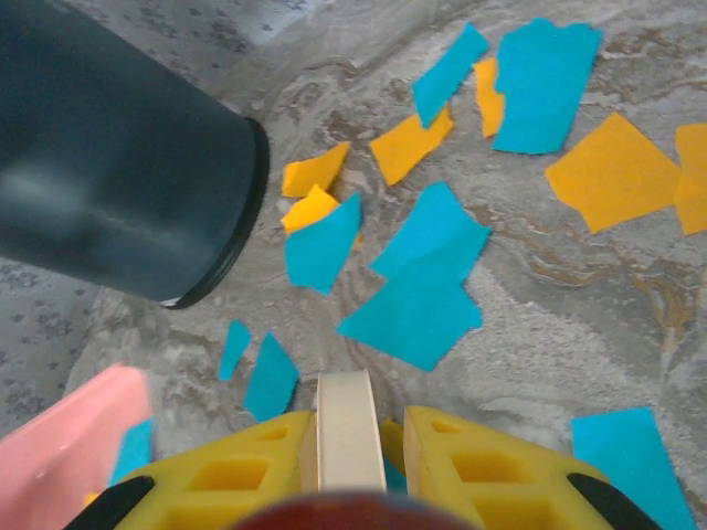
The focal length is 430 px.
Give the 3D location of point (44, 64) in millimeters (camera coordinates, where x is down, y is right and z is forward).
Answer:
(-140, -215, 296)

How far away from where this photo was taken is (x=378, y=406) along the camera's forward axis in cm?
25.4

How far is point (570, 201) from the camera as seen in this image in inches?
8.57

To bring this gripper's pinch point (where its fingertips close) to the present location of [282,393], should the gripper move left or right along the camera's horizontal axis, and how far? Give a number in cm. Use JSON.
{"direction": "left", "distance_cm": 5.3}

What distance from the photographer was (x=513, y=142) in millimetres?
250

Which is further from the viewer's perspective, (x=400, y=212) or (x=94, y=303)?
(x=94, y=303)

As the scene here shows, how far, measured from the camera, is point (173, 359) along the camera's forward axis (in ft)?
1.427

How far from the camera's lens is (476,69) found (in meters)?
0.288

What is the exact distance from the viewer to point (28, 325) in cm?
62.6

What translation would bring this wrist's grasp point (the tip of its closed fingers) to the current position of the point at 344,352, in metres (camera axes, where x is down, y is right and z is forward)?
(0.022, -0.008, 0.193)

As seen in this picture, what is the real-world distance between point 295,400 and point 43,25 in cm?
31.8

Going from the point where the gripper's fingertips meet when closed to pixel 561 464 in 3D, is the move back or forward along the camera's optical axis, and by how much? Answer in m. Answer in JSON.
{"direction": "back", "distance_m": 0.028}

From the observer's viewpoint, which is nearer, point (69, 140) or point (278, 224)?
point (69, 140)

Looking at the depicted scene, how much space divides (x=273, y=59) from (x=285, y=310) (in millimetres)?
331

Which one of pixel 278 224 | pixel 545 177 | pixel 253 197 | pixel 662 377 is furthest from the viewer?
pixel 253 197

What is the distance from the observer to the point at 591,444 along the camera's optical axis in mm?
178

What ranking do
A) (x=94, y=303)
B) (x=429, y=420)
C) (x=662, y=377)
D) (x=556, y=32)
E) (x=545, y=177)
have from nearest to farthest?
(x=429, y=420), (x=662, y=377), (x=545, y=177), (x=556, y=32), (x=94, y=303)

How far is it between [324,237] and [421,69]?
14.8cm

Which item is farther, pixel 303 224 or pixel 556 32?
pixel 303 224

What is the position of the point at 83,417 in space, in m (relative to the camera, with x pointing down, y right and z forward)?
(0.066, -0.117, 0.184)

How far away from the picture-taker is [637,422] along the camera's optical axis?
17.0 cm

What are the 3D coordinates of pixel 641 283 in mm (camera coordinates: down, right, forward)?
(8, 124, 185)

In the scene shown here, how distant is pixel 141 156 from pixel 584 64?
1.050 ft

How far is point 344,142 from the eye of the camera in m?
0.361

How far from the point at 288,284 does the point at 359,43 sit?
232 mm

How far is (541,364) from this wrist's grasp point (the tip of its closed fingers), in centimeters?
13.9

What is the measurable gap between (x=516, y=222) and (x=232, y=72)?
0.492 m
